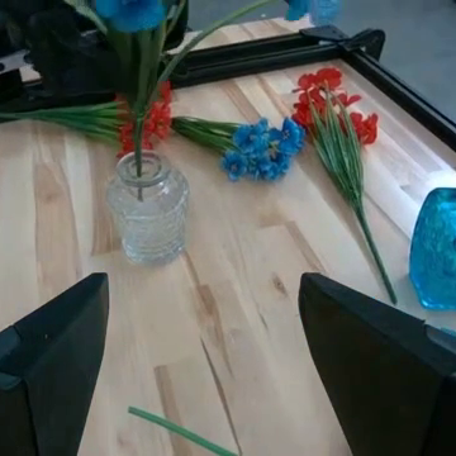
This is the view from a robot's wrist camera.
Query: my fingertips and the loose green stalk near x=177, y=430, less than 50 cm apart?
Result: Yes.
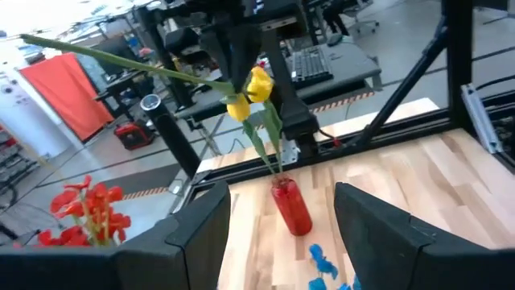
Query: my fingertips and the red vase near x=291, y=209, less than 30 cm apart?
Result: No.
